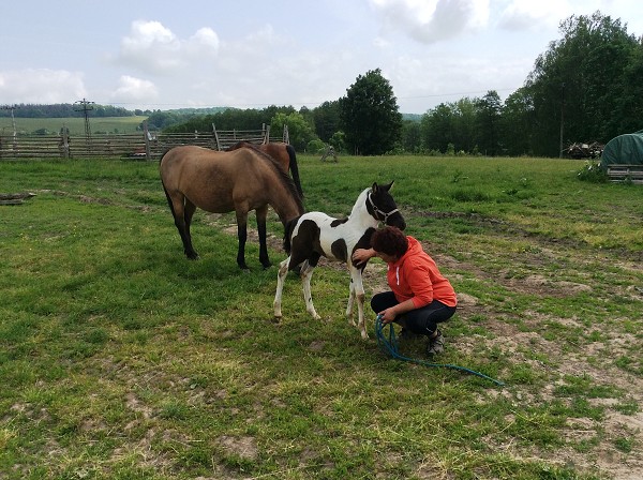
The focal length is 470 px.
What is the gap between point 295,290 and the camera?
6102mm

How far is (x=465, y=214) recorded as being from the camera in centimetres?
1110

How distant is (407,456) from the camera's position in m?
2.91

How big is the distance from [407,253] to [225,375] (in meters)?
1.92

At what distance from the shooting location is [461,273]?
6.88m

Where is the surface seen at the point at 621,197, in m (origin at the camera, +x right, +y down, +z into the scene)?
(8.26, -1.17, 12.93)

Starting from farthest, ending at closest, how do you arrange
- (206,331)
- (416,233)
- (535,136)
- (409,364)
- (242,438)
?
1. (535,136)
2. (416,233)
3. (206,331)
4. (409,364)
5. (242,438)

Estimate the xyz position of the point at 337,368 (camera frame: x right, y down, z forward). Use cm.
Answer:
(14, 113, 412)

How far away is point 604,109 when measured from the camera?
4403 centimetres

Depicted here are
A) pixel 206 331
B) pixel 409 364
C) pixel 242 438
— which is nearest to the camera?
pixel 242 438

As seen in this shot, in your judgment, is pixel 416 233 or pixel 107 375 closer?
pixel 107 375

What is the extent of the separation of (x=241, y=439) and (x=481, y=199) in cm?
1102

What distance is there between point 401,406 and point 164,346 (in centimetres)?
248

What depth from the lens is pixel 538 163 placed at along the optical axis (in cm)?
2355

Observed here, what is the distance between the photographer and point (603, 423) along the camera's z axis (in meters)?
3.20

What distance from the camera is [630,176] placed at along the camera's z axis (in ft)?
50.3

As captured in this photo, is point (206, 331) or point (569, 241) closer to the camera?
point (206, 331)

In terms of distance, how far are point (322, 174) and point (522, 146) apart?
4871 centimetres

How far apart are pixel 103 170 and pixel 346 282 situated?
1667cm

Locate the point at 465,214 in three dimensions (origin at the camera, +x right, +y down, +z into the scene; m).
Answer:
(3.41, -0.60, 11.10)

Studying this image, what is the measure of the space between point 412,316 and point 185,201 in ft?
16.9

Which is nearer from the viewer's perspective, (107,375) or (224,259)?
(107,375)

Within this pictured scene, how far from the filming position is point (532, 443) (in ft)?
9.83
